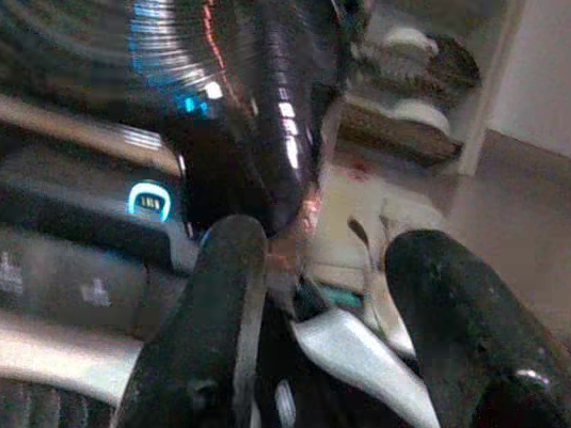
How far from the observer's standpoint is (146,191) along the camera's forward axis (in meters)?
0.40

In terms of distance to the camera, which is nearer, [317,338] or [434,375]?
[434,375]

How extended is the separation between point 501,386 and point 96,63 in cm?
41.5

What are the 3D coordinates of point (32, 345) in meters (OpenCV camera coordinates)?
(-0.243, 0.126, 0.419)

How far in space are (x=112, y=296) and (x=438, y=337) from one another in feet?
1.26

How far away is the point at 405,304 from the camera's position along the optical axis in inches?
3.63

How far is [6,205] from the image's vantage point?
1.271 ft

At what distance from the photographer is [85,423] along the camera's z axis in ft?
1.51

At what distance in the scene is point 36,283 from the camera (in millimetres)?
400

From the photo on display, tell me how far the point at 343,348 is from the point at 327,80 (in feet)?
0.88

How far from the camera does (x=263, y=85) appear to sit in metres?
0.41

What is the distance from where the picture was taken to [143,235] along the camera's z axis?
0.40m

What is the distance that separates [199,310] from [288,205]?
362 millimetres

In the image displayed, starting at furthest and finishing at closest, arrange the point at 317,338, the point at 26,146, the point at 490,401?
the point at 26,146 > the point at 317,338 > the point at 490,401

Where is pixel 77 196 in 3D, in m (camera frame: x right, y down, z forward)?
(-0.187, -0.015, 0.393)

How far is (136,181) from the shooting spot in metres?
0.40

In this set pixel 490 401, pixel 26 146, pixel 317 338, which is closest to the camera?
pixel 490 401

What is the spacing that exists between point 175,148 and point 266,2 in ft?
0.53

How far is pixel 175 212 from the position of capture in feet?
1.32

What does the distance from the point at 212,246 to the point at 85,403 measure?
45.6 cm

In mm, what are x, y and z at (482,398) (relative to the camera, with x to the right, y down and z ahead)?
(29, 27, 63)

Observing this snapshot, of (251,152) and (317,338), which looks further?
(251,152)

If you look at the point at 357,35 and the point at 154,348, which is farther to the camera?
the point at 357,35
